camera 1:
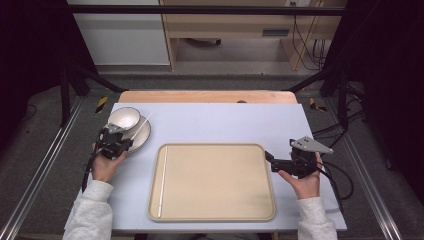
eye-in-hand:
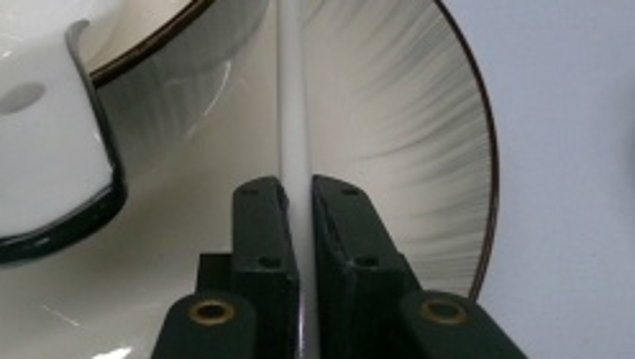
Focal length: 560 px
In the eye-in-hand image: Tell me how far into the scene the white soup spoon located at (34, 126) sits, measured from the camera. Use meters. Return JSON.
{"value_m": 0.057}
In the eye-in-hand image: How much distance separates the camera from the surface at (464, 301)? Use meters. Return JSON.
{"value_m": 0.075}
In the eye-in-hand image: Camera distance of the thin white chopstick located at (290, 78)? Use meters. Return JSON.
{"value_m": 0.124}
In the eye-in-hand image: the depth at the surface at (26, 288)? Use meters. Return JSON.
{"value_m": 0.126}
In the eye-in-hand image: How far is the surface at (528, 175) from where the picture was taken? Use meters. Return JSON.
{"value_m": 0.155}
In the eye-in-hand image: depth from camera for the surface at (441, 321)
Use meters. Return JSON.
{"value_m": 0.071}
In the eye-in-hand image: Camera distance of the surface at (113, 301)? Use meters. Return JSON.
{"value_m": 0.126}
